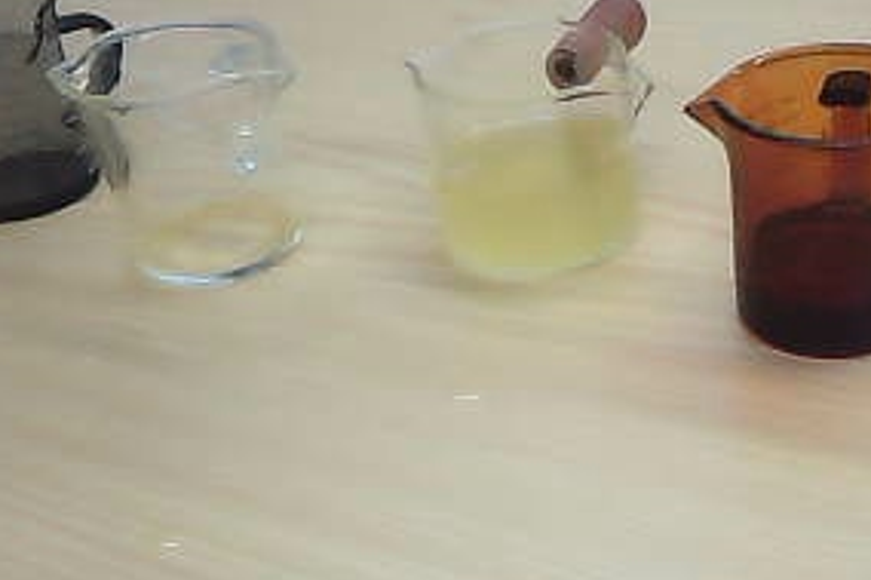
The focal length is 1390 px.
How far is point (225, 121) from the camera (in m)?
0.41
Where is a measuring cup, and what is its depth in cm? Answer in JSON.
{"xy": [535, 176], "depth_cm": 38.5}
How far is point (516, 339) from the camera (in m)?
0.37
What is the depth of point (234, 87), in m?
0.40
